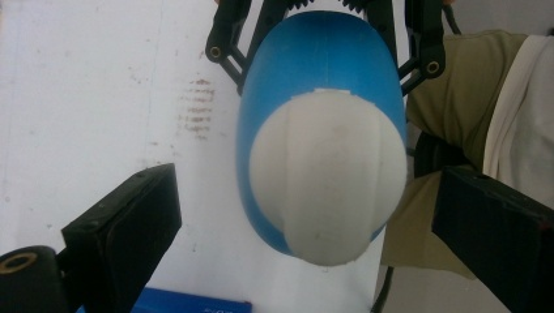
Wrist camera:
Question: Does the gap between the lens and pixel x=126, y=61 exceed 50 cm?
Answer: nope

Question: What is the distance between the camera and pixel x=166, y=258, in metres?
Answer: 0.348 m

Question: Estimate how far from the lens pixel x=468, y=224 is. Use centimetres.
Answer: 9.6 cm

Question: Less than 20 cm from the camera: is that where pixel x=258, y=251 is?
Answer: nope

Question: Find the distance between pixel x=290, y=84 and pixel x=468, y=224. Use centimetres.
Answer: 7.9 cm

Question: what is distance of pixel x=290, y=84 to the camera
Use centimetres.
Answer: 6.7 cm

